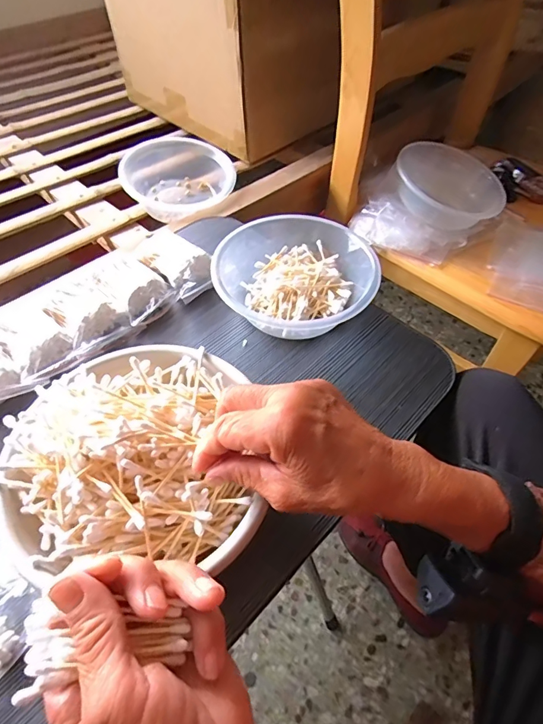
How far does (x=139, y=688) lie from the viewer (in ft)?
0.600

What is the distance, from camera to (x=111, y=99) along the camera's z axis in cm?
91.8

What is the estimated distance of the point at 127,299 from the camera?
0.451 m

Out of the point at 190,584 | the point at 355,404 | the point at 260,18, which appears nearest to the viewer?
the point at 190,584

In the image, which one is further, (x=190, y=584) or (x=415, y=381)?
(x=415, y=381)

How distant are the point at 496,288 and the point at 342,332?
0.281m

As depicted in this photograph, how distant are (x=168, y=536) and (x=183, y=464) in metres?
0.048

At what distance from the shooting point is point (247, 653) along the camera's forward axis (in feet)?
2.322

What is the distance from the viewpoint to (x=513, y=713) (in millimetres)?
320

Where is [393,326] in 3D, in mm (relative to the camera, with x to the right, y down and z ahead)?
(131, -39, 467)

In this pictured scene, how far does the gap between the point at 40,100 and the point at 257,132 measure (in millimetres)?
515

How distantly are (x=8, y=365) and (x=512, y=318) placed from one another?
1.944 ft

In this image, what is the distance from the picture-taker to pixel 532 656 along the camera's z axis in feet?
1.085

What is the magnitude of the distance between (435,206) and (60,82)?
2.946 ft

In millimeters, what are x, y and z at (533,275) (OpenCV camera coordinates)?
(368, -122, 609)

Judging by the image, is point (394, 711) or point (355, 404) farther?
point (394, 711)

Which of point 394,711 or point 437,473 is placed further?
point 394,711

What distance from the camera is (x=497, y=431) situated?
385 millimetres

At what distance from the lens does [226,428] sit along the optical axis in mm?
256

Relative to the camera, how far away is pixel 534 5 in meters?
1.036

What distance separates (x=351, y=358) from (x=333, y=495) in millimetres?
223

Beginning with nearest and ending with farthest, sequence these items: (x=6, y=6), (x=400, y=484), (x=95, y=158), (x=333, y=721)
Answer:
(x=400, y=484), (x=333, y=721), (x=95, y=158), (x=6, y=6)

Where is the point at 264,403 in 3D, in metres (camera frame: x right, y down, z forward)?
(-0.004, 0.025, 0.263)
